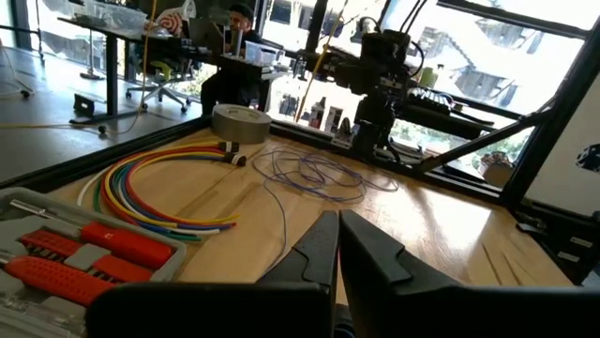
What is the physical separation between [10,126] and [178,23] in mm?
1610

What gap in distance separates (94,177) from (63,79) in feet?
13.235

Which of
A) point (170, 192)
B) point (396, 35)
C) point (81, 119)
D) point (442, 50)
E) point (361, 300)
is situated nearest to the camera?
point (361, 300)

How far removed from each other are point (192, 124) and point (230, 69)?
1642 millimetres

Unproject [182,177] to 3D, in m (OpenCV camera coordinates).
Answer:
(-0.187, 0.009, 0.472)

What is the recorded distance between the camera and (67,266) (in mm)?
255

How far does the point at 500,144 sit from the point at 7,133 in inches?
112.85

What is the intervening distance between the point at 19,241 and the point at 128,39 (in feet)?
7.668

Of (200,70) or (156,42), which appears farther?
(200,70)

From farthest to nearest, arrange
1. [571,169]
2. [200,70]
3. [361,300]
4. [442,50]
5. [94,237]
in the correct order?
[200,70] → [442,50] → [571,169] → [94,237] → [361,300]

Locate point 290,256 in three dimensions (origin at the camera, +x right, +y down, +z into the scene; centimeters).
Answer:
(-0.3, 1.9, 6.8)

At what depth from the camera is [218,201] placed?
43.8 centimetres

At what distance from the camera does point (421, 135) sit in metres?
1.156

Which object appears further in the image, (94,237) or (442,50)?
(442,50)

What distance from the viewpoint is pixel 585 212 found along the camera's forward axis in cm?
71.7

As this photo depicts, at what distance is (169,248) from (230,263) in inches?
2.64

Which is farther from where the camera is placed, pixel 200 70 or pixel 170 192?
pixel 200 70

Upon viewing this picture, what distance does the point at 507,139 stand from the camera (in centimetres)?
75.3

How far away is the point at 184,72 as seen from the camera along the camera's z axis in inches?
134.80

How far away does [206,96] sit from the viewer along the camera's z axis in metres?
3.001

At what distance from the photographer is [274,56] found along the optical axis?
239.8 centimetres

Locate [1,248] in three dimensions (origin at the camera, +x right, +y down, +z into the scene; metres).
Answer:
(-0.253, 0.064, 0.253)

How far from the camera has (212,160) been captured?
55.7cm
